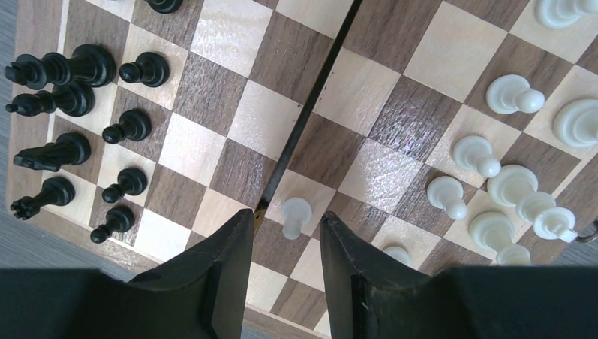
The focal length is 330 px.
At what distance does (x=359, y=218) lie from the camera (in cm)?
16.6

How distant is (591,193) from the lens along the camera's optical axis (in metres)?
0.150

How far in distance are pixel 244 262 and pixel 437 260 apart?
0.356ft

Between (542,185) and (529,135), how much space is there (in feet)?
0.085

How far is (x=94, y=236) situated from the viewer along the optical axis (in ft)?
0.539

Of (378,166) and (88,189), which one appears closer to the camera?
(378,166)

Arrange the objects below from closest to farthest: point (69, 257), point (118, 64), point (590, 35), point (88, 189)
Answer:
point (590, 35), point (118, 64), point (88, 189), point (69, 257)

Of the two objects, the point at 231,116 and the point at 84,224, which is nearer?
the point at 231,116

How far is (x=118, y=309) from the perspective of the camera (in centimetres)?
3.9

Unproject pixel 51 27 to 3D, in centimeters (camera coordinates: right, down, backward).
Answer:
(-11.7, -6.7, -15.1)

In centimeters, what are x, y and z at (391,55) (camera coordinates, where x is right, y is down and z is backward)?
(3.9, -4.8, -13.8)

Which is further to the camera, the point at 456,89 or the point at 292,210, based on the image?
the point at 292,210

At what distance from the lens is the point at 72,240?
19.7 cm

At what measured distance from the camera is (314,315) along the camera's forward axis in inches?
7.59

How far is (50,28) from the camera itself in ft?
0.496

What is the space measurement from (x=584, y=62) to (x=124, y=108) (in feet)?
0.667

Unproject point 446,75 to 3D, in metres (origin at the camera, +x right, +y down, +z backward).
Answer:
(0.062, -0.039, -0.138)

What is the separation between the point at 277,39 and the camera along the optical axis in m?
0.141

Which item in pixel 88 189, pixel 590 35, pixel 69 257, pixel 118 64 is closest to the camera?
pixel 590 35

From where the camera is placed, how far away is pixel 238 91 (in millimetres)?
151

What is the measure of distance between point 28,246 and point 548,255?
341 millimetres

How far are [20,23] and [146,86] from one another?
70mm

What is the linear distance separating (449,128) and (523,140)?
0.032 metres
